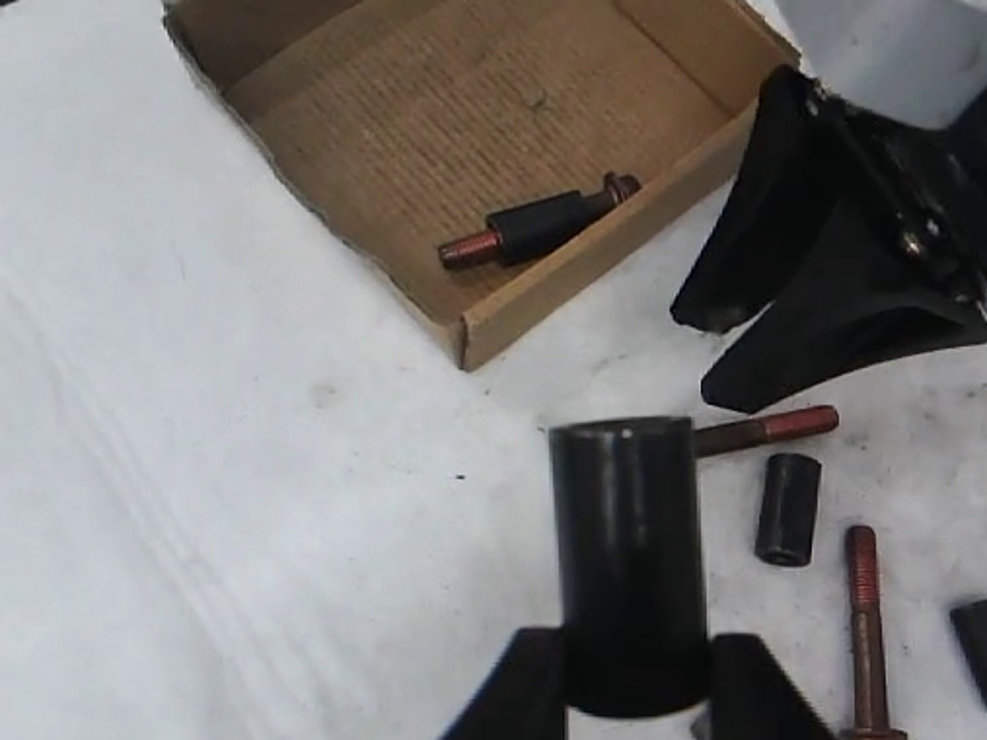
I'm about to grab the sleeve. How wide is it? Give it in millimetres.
17 mm
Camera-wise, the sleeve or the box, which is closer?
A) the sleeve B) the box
A)
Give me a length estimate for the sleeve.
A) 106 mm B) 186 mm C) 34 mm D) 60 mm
C)
